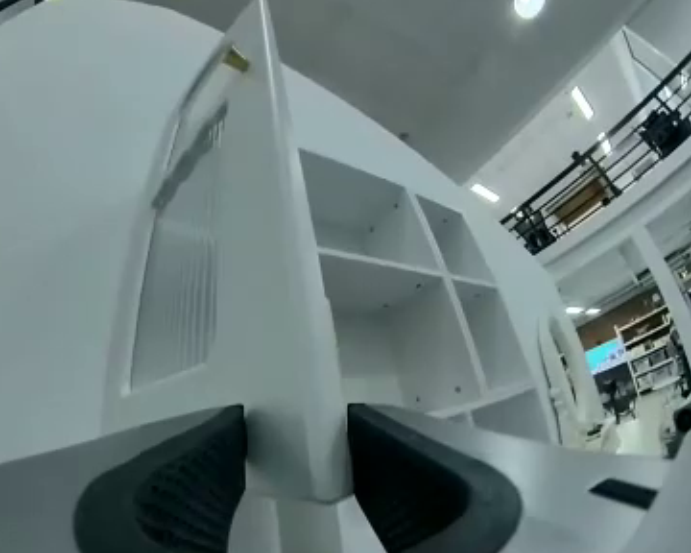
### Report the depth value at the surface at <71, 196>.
Approx. 52.1 cm.

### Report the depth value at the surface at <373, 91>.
Approx. 442.9 cm.

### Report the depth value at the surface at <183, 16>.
Approx. 139.5 cm.

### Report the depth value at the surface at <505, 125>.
Approx. 493.4 cm.

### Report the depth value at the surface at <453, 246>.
Approx. 106.6 cm.

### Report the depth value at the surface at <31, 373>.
Approx. 33.6 cm.

